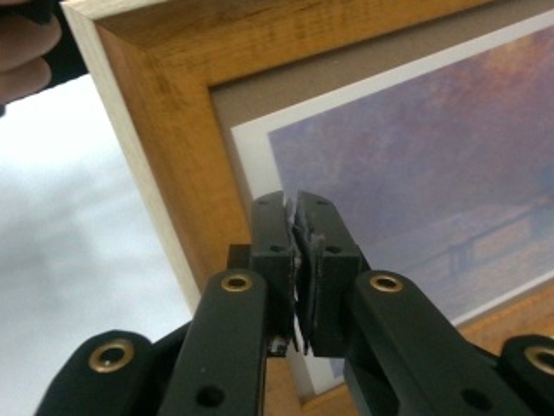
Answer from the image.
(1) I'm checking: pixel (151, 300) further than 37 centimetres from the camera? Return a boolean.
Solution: False
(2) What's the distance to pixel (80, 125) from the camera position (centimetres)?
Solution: Approximately 38.3 centimetres.
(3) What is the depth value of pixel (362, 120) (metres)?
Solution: Approximately 0.110 metres.
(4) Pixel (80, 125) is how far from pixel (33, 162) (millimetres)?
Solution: Approximately 62 millimetres.
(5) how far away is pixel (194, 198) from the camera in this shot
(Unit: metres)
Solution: Approximately 0.093 metres.
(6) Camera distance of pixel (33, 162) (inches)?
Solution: Approximately 13.6 inches.
